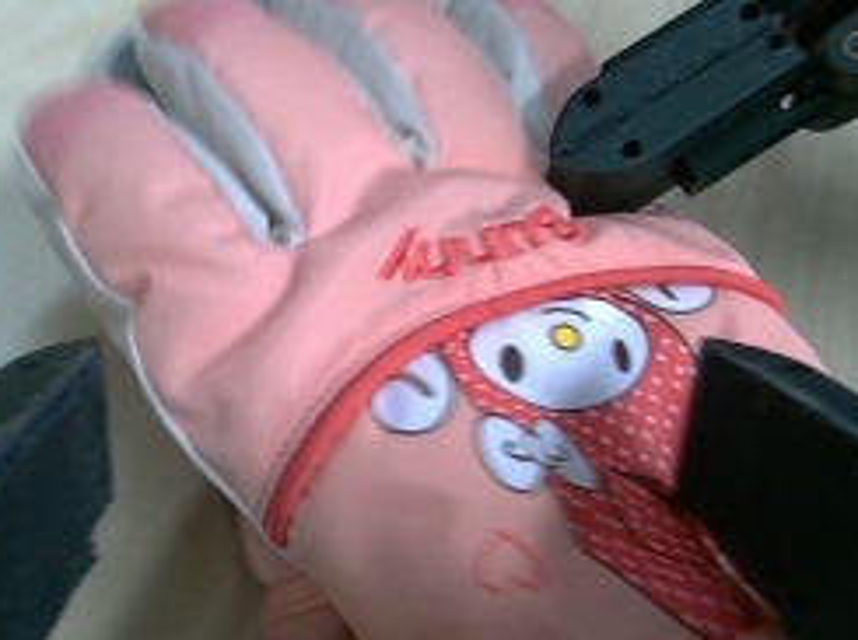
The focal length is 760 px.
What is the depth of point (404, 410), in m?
0.10
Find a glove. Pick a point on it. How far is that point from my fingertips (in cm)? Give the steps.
Where the fingertips would meet: pixel (394, 386), depth ≈ 11.4 cm
Glove: pixel (407, 344), depth ≈ 10.0 cm
Forward = object depth - fingertip depth = 10.0 - 11.4 = -1.4 cm
Right of the fingertips ≈ 0.1 cm
Down from the fingertips ≈ -0.6 cm
Distance = √(forward² + right² + down²) = √((-1.4)² + 0.1² + (-0.6)²) = 1.5 cm
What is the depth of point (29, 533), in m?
0.07
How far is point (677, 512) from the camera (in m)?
0.09
